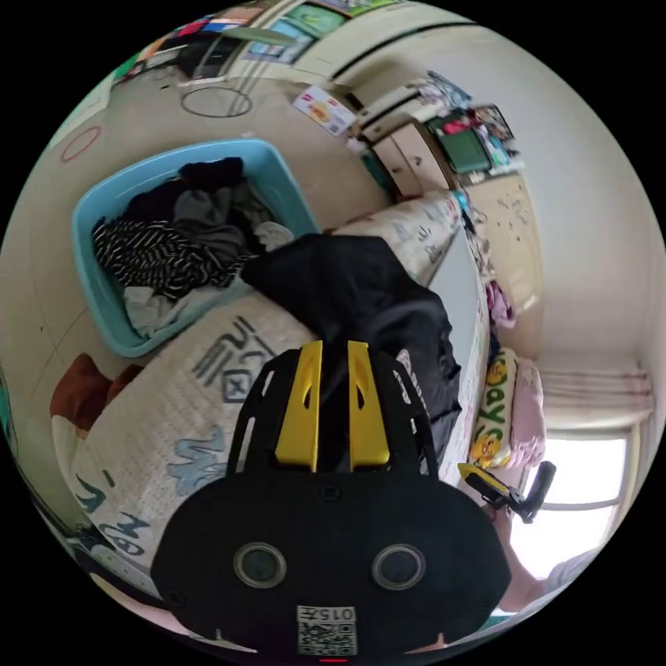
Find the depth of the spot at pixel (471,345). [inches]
31.0
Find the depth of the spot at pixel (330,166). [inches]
35.1
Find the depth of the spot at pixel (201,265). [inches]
14.1
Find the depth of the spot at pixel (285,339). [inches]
7.9
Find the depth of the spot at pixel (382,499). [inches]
1.7
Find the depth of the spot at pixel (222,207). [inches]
15.4
